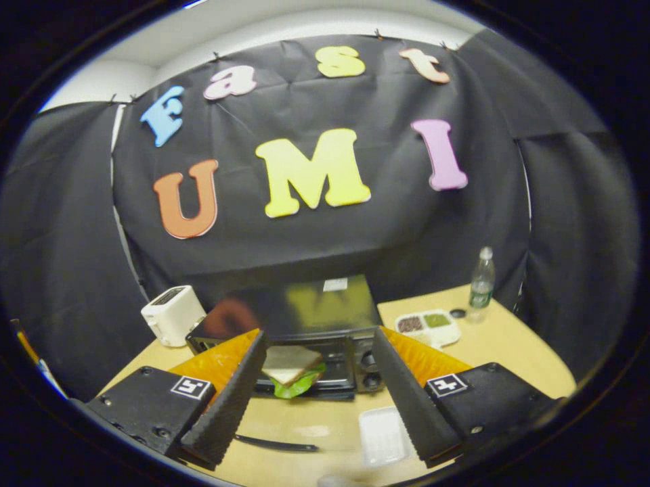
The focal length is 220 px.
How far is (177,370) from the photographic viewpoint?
72 millimetres

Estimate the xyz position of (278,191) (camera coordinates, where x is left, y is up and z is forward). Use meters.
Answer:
(0.146, 0.187, 0.660)

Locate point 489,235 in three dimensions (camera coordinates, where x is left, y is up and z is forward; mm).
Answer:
(-608, 39, 631)

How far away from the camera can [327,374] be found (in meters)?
0.33

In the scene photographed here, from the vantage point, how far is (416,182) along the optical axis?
24.39 inches

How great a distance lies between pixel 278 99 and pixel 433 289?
0.94m

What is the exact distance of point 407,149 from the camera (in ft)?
1.99

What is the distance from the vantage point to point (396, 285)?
0.68m

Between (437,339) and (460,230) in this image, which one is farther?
(460,230)

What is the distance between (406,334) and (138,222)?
38.61 inches

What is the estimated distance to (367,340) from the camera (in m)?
0.26

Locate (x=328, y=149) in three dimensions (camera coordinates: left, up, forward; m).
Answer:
(-0.013, 0.336, 0.628)

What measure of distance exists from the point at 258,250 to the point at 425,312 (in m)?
0.55

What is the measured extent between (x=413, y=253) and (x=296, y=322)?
1.589 ft

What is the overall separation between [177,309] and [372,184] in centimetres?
73.3

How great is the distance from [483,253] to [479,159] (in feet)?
1.49

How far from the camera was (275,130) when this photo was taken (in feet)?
2.04

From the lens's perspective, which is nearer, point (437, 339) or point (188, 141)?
point (437, 339)

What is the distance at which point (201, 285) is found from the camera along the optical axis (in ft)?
2.20

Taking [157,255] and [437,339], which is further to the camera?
[157,255]

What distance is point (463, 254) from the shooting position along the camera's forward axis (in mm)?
650
